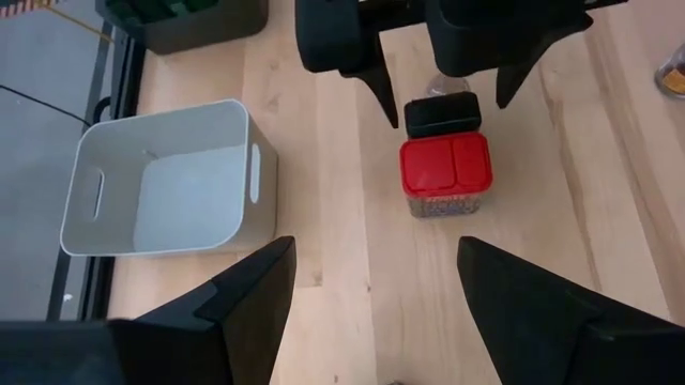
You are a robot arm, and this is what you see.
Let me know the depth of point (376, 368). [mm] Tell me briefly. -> Somewhere near 303 millimetres.
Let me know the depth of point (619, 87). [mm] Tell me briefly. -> Somewhere near 323 millimetres.
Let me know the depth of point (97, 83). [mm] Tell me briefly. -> Somewhere near 1784 millimetres.
